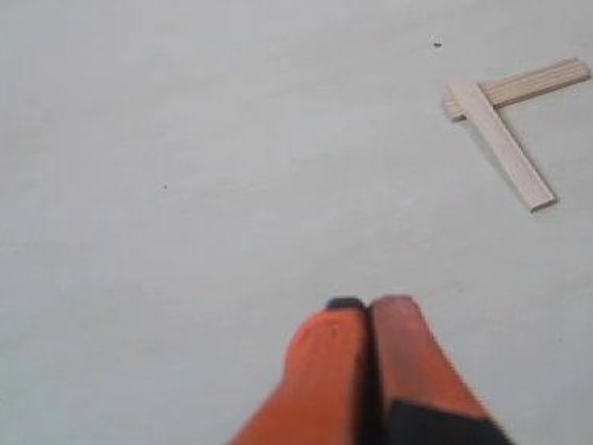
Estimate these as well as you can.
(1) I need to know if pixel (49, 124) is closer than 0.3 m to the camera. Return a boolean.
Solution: false
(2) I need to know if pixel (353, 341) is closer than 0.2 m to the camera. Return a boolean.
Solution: true
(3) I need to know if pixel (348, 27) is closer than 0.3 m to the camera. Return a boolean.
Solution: false
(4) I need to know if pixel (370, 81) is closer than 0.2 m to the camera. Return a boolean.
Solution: false
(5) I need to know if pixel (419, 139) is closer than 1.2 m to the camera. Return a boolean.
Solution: true
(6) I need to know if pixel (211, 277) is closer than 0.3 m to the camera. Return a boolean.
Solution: false
